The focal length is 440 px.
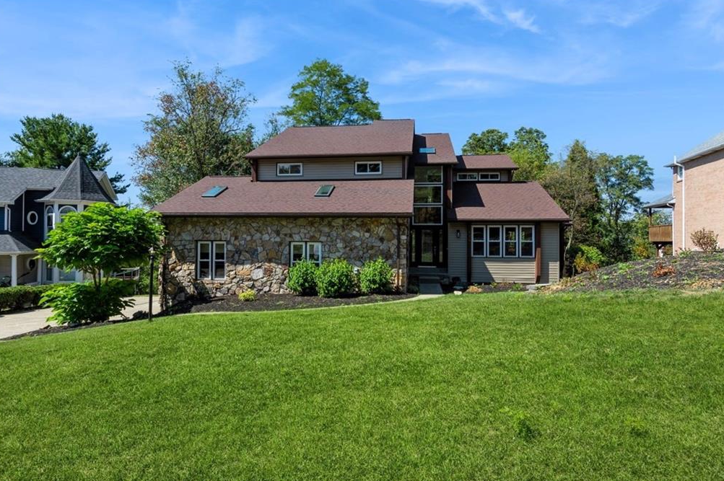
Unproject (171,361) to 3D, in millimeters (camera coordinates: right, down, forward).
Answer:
(-2911, 1851, 6771)

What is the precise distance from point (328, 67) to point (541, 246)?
25.4m

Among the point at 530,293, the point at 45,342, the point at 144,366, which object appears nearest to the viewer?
the point at 144,366

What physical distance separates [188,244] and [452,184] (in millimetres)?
12096

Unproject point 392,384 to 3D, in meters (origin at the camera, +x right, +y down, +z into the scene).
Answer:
(0.40, 1.91, 5.90)

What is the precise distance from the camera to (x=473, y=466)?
4243mm

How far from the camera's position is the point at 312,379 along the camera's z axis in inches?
238

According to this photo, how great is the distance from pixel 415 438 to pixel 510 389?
5.26ft

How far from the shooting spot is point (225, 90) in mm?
29287

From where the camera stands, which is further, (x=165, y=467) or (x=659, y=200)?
(x=659, y=200)

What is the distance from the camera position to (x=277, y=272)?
15.4 meters

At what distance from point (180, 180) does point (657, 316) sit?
2672 cm

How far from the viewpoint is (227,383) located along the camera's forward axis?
601 cm

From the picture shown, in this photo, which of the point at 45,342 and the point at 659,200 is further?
the point at 659,200

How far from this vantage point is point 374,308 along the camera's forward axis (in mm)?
10112

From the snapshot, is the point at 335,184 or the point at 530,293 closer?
the point at 530,293

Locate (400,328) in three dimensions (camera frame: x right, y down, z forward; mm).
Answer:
(691, 1588, 8000)

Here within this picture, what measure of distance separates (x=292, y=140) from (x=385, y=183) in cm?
596

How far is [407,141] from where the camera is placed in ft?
62.4

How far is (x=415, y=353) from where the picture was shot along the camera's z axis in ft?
22.1

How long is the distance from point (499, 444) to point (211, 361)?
427cm

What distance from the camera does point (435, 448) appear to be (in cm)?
452

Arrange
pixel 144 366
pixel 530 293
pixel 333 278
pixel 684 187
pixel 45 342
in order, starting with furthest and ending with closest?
pixel 684 187 > pixel 333 278 > pixel 530 293 > pixel 45 342 > pixel 144 366
